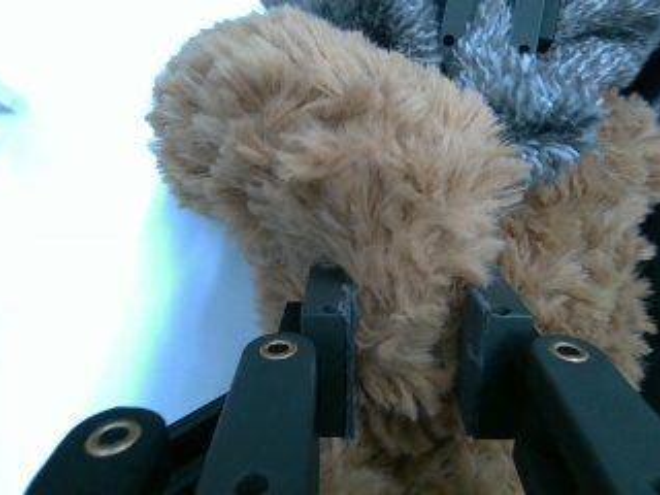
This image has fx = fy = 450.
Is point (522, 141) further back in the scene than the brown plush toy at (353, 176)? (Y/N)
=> Y
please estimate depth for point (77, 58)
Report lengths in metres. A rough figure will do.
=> The camera is 0.29 metres from point (77, 58).
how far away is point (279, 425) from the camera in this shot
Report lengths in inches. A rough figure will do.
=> About 2 inches.
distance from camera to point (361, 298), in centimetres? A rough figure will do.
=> It's roughly 9 centimetres from the lens.
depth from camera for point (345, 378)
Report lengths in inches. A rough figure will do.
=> Roughly 3 inches from the viewpoint.
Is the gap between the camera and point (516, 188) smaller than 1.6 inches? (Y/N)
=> N
